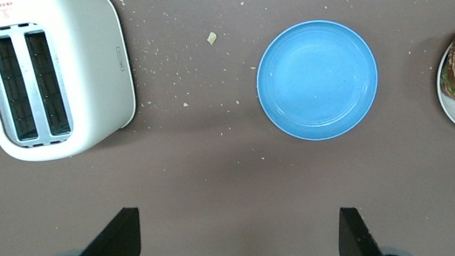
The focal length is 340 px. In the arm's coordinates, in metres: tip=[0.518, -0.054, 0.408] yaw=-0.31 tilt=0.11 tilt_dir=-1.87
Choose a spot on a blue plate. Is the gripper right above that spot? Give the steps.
Blue plate: pixel (316, 70)
Going straight down, the gripper lands at: (255, 75)
Gap right in the image ≈ 0.103 m
Gap up in the image ≈ 0.008 m
Image right, in the arm's axes = (cos(yaw), sin(yaw)) = (cos(-0.31), sin(-0.31)) = (0.952, -0.305)
Image up, in the arm's axes = (-sin(yaw), cos(yaw)) = (0.305, 0.952)
Move = gap right · image right + gap up · image up = 0.103 · (0.952, -0.305) + 0.008 · (0.305, 0.952) = (0.100, -0.024) m
New position = tip + move = (0.518, -0.054) + (0.100, -0.024) = (0.618, -0.078) m
Length of the move = √(0.100² + (-0.024)²) = 0.103 m
Lined up (within 0.02 m)? 0.103 ≥ 0.02, so no
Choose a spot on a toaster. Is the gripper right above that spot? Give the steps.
Toaster: pixel (58, 92)
Going straight down, the gripper lands at: (255, 75)
Gap right in the image ≈ -0.244 m
Gap up in the image ≈ 0.009 m (as if seen from straight overhead; perspective puts the point's pixel below the landing spot)
Image right, in the arm's axes = (cos(yaw), sin(yaw)) = (cos(-0.31), sin(-0.31)) = (0.952, -0.305)
Image up, in the arm's axes = (-sin(yaw), cos(yaw)) = (0.305, 0.952)
Move = gap right · image right + gap up · image up = -0.244 · (0.952, -0.305) + 0.009 · (0.305, 0.952) = (-0.230, 0.083) m
New position = tip + move = (0.518, -0.054) + (-0.230, 0.083) = (0.288, 0.029) m
Length of the move = √((-0.230)² + 0.083²) = 0.245 m
Lined up (within 0.02 m)? 0.245 ≥ 0.02, so no
